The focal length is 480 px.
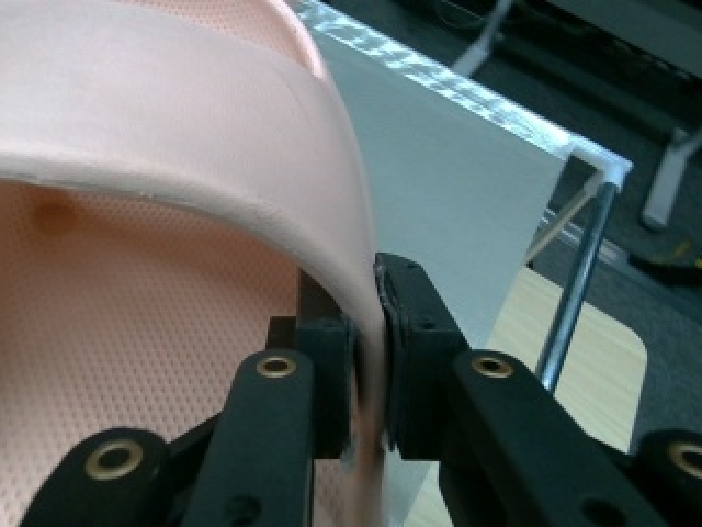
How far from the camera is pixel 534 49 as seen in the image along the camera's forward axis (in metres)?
1.603

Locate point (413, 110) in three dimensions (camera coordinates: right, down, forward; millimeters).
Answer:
(35, -86, 272)

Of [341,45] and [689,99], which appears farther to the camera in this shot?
[689,99]

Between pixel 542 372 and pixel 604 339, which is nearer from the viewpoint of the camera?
pixel 542 372

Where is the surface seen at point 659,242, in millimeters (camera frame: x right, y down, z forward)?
(782, -53, 1271)

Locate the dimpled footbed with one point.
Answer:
[16, 363]

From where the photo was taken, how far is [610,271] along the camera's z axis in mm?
1177

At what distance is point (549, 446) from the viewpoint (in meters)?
0.054

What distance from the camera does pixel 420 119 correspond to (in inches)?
10.60

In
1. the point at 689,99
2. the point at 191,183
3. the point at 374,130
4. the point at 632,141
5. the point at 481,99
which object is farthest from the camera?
the point at 689,99

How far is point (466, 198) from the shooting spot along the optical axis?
248mm

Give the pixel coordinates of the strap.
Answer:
(334, 220)

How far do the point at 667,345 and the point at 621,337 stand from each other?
805 millimetres

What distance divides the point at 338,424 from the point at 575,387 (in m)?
0.396

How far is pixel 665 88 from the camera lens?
1.644m

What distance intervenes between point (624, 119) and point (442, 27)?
2.128 feet

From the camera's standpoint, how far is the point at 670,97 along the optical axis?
1620mm

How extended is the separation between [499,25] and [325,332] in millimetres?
1742

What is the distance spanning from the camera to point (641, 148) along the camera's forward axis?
57.43 inches
